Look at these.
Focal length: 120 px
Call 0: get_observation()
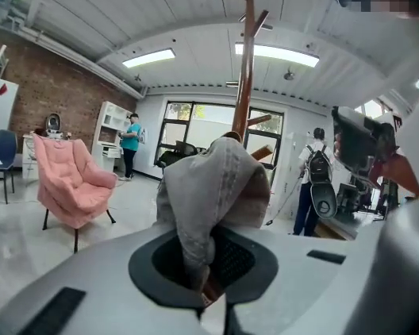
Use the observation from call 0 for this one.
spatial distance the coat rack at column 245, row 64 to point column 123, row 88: 13.0 feet
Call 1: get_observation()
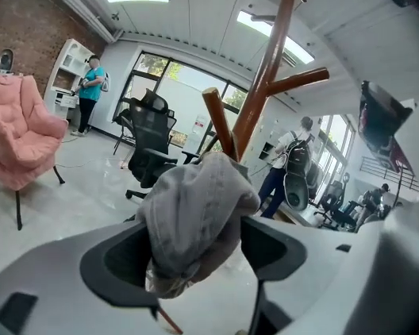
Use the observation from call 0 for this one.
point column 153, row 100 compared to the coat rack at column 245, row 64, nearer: the coat rack at column 245, row 64
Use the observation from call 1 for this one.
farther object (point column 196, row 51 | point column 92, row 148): point column 196, row 51
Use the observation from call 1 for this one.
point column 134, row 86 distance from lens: 8.2 feet
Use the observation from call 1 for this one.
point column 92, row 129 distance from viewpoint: 7.8 feet
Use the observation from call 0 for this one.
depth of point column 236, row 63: 6.3 feet
